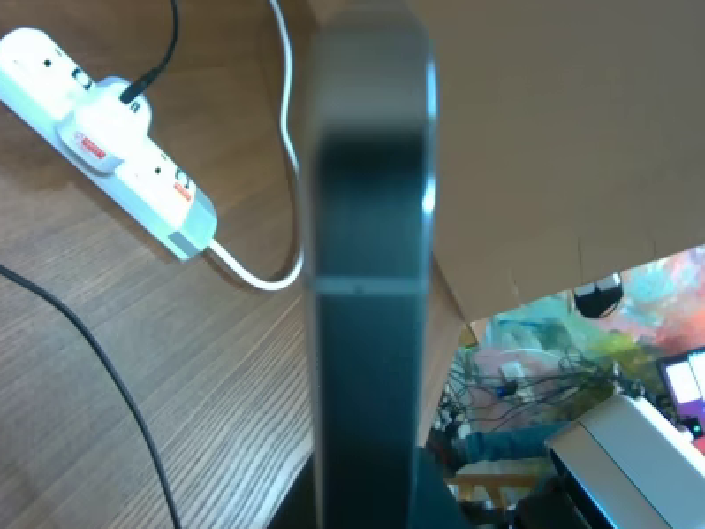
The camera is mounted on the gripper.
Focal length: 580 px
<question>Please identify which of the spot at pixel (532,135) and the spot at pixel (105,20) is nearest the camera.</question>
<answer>The spot at pixel (105,20) is in front.</answer>
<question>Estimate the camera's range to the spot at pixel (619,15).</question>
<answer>Roughly 0.745 meters.</answer>
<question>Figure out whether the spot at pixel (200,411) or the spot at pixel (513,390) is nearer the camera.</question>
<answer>The spot at pixel (200,411), I think.</answer>
